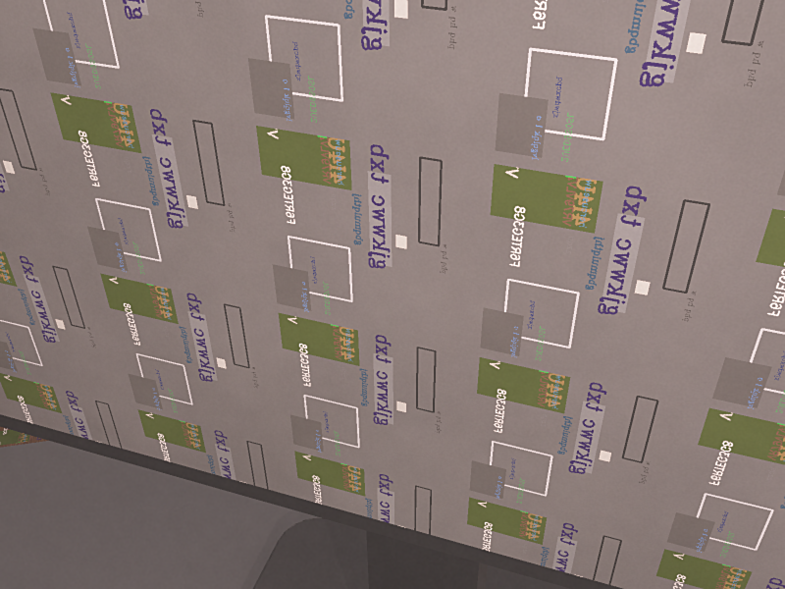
Range to the spot at pixel (77, 445)? -> 42.9 centimeters
What distance is the spot at pixel (59, 162) from the camera at? -> 31.4 centimeters
Relative to the camera, is the spot at pixel (151, 398) farther off than the spot at pixel (31, 556)? True or false? -> false
Taking 10 centimeters as the threshold, is the spot at pixel (641, 215) beyond it from the camera? True or false? -> true
Tell me how far into the scene the spot at pixel (443, 340) sits, measured from the camera. -> 30.4 centimeters
The spot at pixel (59, 162) and the spot at pixel (151, 398): distance? -> 11.8 centimeters
Let me know the depth of the spot at pixel (690, 527). -> 32.0 centimeters
How far is the spot at pixel (77, 445) away from the spot at pixel (641, 215)? -> 30.7 centimeters
